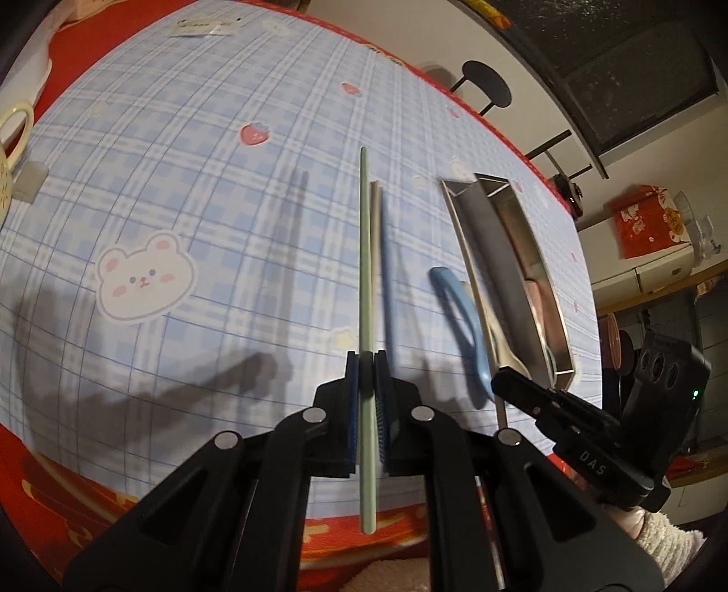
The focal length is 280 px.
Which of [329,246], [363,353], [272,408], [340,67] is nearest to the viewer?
[363,353]

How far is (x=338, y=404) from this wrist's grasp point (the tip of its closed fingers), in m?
0.04

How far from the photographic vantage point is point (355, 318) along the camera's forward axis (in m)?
0.19

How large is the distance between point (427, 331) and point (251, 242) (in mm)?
150

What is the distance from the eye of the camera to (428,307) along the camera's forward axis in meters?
0.23

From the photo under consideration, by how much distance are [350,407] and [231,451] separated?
40 millimetres

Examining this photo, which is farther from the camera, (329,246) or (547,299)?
(547,299)

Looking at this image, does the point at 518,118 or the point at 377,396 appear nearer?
the point at 377,396

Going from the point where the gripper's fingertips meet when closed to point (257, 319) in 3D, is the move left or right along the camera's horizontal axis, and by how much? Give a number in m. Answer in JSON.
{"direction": "left", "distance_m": 0.063}

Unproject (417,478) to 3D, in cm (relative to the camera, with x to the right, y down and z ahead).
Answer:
(4.2, 14.5, 18.1)

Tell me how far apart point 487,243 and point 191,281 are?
284 mm

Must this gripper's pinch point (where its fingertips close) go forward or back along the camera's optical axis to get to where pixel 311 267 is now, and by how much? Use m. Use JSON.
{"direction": "forward", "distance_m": 0.056}

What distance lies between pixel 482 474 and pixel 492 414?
0.21 metres

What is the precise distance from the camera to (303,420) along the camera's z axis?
0.08 meters

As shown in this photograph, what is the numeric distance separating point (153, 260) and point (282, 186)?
10.7 cm

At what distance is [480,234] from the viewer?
11.56 inches

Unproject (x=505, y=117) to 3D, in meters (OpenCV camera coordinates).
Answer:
(0.723, -0.891, 1.092)

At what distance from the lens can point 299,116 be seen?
0.22m

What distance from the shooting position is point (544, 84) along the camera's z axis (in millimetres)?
830

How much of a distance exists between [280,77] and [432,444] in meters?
0.33

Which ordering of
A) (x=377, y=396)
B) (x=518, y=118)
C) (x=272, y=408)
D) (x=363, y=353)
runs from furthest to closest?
(x=518, y=118) > (x=272, y=408) > (x=363, y=353) > (x=377, y=396)

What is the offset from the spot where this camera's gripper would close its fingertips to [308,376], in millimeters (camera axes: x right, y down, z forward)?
(-34, 17, 34)

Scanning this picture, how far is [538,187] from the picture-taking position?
1.744 feet

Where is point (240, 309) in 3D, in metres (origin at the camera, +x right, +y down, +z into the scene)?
(-0.073, 0.010, 0.154)

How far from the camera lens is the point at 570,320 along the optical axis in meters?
0.42

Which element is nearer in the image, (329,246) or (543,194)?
(329,246)

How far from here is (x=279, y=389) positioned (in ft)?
0.50
